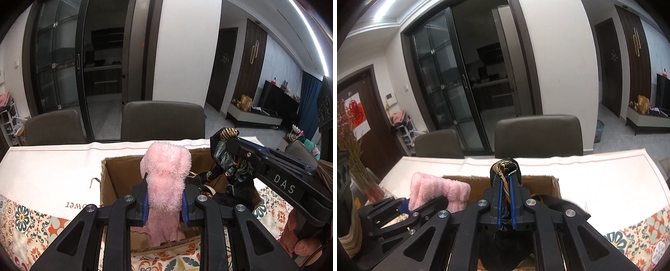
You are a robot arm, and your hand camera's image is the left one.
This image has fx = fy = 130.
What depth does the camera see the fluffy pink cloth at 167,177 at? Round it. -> The camera is 8 centimeters from the fluffy pink cloth at 167,177.
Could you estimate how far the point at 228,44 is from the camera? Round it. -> 195 centimeters, roughly.
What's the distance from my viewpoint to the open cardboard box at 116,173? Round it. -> 21 centimeters from the camera.
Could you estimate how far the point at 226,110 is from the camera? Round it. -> The depth is 244 centimeters.
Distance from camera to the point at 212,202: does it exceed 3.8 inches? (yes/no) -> no
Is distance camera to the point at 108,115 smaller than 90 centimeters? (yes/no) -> no
